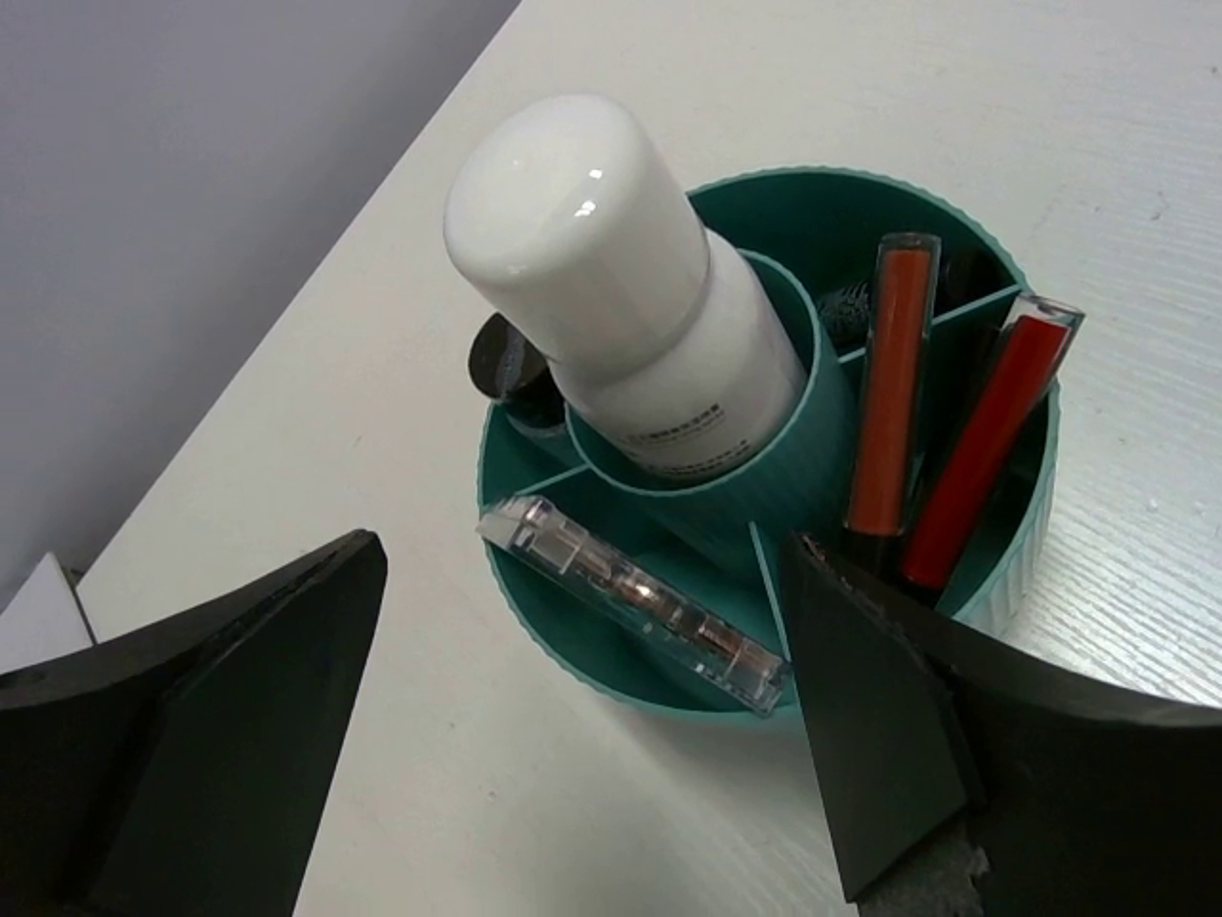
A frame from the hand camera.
Is the white bottle near (575,230) more than 6 cm in width? Reply YES or NO.
NO
Along its longest axis, how long is the white bottle near (575,230) (centimeters)? Just the number.
7.6
Give me the depth of the white bottle near (575,230). (Unit: centimeters) Just the number.
10.5
